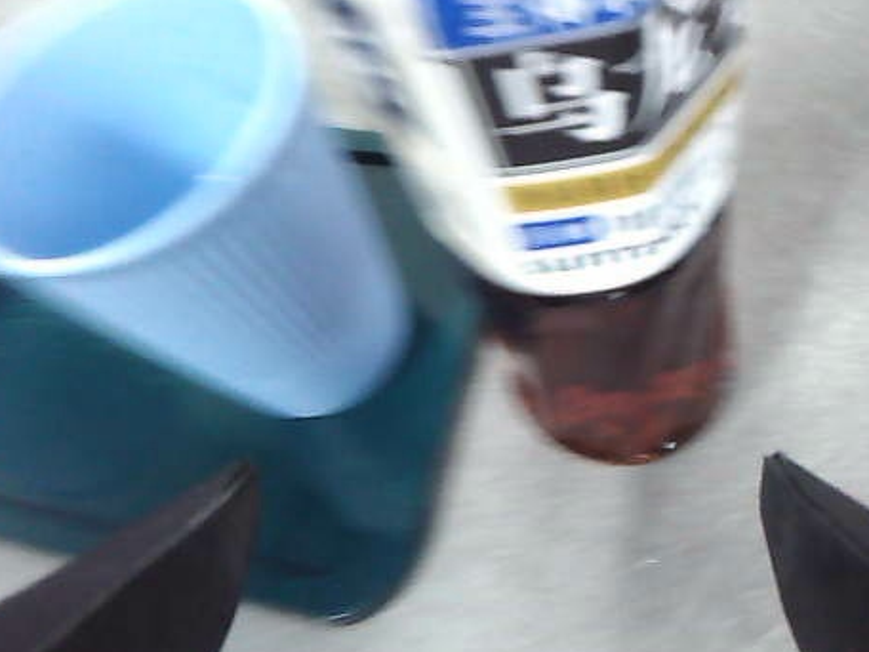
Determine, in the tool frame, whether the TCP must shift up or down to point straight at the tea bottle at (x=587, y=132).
up
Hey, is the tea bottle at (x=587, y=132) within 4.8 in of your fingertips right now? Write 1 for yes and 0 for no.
1
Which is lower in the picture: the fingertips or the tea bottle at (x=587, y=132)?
the fingertips
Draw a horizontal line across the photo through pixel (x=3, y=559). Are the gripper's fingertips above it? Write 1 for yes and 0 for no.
1
